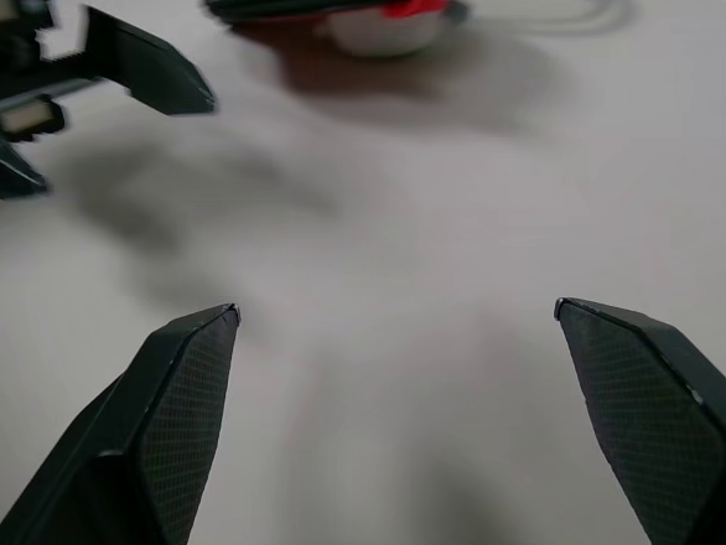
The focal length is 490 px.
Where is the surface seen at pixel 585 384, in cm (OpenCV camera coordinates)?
(4.3, 2.2, 9.5)

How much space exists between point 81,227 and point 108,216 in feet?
0.049

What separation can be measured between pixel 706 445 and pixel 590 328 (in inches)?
1.28

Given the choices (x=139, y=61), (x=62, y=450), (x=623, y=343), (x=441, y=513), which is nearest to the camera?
(x=62, y=450)

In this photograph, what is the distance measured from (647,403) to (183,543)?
0.072 metres

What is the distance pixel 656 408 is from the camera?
72 mm

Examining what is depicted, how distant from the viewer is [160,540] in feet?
0.207

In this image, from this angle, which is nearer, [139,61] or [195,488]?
[195,488]

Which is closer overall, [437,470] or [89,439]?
[89,439]

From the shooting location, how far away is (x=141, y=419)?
0.200 feet

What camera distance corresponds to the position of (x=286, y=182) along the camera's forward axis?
0.262 meters

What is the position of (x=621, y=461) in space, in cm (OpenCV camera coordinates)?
(4.3, 3.1, 8.0)

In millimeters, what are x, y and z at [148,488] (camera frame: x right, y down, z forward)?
(-27, 27, 60)

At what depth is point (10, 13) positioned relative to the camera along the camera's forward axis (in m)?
0.176

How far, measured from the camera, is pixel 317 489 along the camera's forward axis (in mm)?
139

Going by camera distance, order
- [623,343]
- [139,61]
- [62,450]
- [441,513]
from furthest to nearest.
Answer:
[139,61], [441,513], [623,343], [62,450]

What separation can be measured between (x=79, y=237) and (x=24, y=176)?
10.5 cm

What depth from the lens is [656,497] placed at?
0.071m

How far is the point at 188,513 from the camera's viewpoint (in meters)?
0.071

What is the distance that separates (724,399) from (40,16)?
243mm

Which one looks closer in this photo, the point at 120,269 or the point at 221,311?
the point at 221,311

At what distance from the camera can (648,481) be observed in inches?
2.88

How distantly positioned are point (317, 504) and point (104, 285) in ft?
0.489
